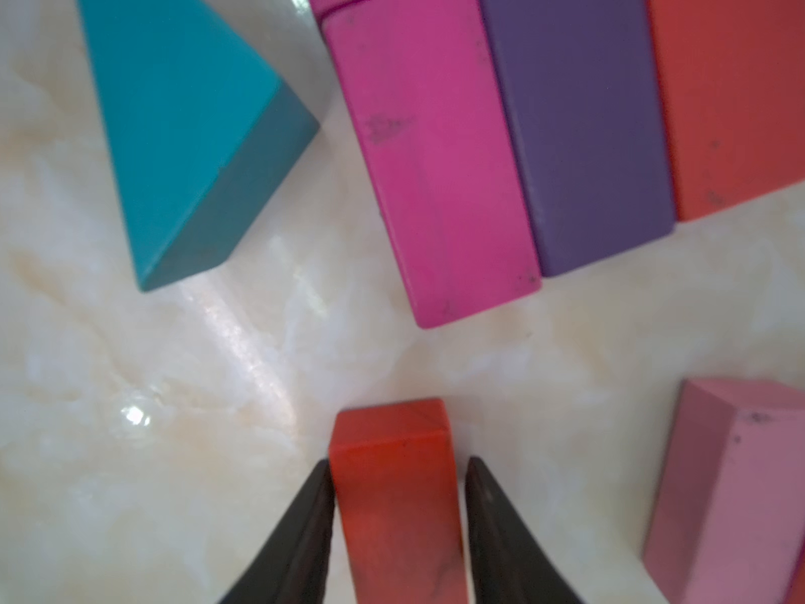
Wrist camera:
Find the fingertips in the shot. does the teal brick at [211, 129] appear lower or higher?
higher

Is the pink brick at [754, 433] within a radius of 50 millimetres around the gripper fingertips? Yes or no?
no

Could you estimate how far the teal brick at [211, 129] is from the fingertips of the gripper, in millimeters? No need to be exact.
90

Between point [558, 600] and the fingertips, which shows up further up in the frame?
the fingertips

